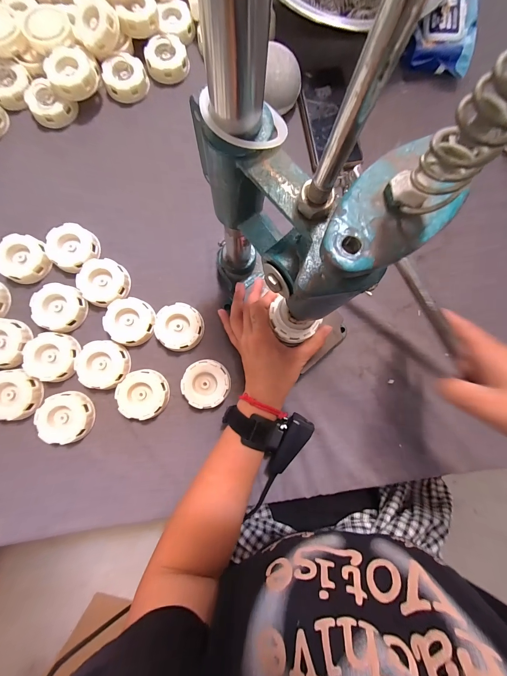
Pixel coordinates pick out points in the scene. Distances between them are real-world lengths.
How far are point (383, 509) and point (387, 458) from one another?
6.8 cm

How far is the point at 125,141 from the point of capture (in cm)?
41.1

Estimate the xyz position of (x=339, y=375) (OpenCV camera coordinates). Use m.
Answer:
(0.119, 0.052, 0.370)

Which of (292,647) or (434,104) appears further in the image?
(434,104)

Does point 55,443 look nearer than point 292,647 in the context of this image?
No

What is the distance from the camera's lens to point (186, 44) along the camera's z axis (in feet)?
1.347

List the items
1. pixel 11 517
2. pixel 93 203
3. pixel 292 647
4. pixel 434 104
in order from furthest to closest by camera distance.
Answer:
pixel 434 104 → pixel 93 203 → pixel 11 517 → pixel 292 647

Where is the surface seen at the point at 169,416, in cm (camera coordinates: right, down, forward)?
(-11.2, 10.4, 35.6)

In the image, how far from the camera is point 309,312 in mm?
236

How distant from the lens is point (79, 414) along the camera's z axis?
0.334m

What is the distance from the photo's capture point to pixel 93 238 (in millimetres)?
370

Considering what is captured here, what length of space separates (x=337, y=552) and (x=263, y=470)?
0.436 feet

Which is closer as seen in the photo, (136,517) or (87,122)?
(136,517)

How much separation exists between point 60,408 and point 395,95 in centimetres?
69.0

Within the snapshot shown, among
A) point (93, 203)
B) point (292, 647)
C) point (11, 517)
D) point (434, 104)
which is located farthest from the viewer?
point (434, 104)

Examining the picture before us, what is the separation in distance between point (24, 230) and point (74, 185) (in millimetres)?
95

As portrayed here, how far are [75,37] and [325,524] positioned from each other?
770 millimetres

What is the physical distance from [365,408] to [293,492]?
146 millimetres

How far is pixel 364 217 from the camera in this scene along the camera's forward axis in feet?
0.332

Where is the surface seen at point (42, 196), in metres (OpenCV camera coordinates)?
(-0.295, -0.198, 0.375)

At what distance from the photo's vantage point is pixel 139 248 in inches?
15.67

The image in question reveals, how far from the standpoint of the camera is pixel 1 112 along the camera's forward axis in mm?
387

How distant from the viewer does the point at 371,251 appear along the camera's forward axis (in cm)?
9.9
